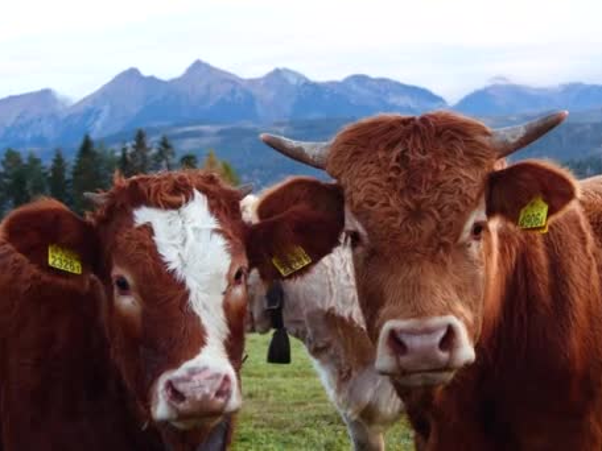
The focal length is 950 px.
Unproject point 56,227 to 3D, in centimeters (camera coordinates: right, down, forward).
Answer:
(-147, 1, 566)

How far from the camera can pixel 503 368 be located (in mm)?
5872

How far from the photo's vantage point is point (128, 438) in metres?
5.75

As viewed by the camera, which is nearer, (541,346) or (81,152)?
(541,346)

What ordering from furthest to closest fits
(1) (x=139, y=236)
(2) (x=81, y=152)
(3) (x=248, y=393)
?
(2) (x=81, y=152) → (3) (x=248, y=393) → (1) (x=139, y=236)

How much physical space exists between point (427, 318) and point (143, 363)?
158 centimetres

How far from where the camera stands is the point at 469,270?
17.6 ft

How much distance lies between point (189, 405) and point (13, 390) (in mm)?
1603

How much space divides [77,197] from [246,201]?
49030 mm

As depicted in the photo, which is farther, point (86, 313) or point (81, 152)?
point (81, 152)

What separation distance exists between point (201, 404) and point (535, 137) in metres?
2.57

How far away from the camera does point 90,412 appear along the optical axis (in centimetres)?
575

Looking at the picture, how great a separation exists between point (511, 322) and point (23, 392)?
305cm

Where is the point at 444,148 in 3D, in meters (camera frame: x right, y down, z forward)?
(0.84, -0.45, 5.57)

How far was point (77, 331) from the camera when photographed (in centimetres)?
594

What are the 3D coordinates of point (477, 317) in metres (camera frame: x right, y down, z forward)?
(1.01, 0.53, 5.43)

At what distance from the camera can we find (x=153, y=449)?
5.76 meters

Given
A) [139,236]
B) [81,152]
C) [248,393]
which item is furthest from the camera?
[81,152]

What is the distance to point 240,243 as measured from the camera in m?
5.59

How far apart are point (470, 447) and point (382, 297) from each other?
4.28 ft

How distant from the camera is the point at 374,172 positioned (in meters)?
5.58

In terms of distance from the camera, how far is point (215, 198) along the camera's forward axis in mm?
5645
